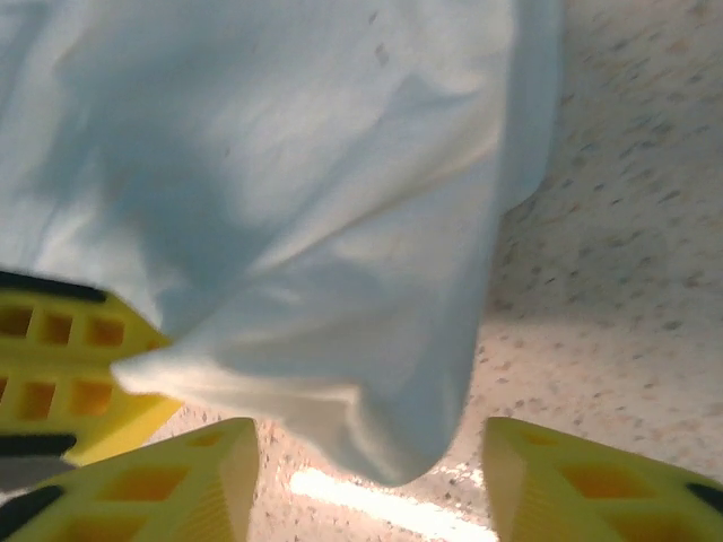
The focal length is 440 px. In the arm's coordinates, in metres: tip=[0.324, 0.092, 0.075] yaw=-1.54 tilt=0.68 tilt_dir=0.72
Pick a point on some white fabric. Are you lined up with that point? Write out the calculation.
White fabric: at (287, 175)
Spot straight below the gripper: (456, 384)
Offset right in the image ≈ -0.071 m
Offset up in the image ≈ 0.081 m
Image right, in the arm's axes = (cos(yaw), sin(yaw)) = (cos(-1.54), sin(-1.54)) = (0.031, -1.000)
Image up, in the arm's axes = (-sin(yaw), cos(yaw)) = (1.000, 0.031)
Move = offset right × image right + offset up × image up = -0.071 × (0.031, -1.000) + 0.081 × (1.000, 0.031) = (0.079, 0.074) m
Target = tip + move = (0.324, 0.092) + (0.079, 0.074) = (0.403, 0.166) m
Distance to move = √(0.079² + 0.074²) = 0.108 m
Lined up (within 0.02 m)? 0.108 ≥ 0.02, so no
